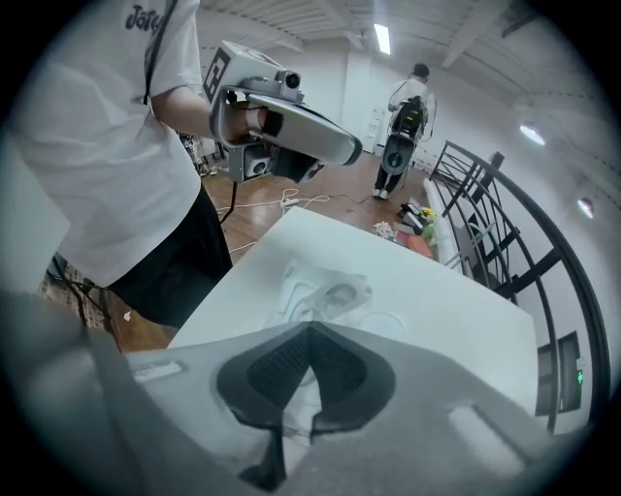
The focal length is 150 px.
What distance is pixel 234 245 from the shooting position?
51.19 inches

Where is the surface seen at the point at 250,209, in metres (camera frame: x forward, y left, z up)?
(1.607, 0.714, 0.455)

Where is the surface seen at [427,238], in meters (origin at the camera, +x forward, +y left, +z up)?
(1.408, -1.305, 0.112)

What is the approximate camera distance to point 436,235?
1.423 meters

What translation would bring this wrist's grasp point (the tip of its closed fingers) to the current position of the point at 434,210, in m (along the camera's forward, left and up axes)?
(1.653, -1.807, 0.614)

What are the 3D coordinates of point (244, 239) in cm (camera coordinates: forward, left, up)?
(134.7, 66.1, 8.6)

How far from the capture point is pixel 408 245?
1.225 metres

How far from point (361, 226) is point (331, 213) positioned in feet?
1.204

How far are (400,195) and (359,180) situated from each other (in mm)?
711

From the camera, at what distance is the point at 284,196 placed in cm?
179.4

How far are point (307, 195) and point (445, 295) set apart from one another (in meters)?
1.836

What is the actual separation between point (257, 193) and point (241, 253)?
0.962 m

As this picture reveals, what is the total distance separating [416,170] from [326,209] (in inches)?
129.56

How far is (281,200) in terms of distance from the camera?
174.1 centimetres

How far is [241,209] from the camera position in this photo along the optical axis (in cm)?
160.1

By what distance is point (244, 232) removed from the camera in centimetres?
140.4

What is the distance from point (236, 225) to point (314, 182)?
4.198ft

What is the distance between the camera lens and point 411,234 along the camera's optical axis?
1.381 meters

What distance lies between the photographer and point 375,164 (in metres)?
2.846
